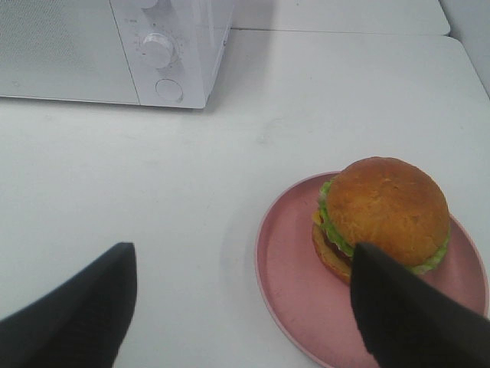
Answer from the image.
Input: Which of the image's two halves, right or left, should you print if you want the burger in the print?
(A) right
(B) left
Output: (A) right
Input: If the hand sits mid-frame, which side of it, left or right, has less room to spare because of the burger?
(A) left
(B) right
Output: (B) right
